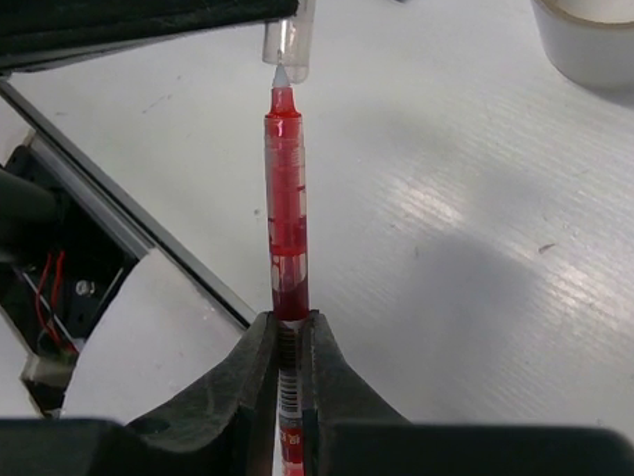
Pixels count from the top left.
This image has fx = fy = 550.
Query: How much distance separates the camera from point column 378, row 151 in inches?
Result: 11.4
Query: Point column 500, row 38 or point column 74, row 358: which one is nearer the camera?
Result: point column 500, row 38
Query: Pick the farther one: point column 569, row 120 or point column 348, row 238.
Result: point column 348, row 238
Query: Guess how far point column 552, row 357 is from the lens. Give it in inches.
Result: 8.6
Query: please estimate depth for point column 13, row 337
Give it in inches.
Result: 16.1
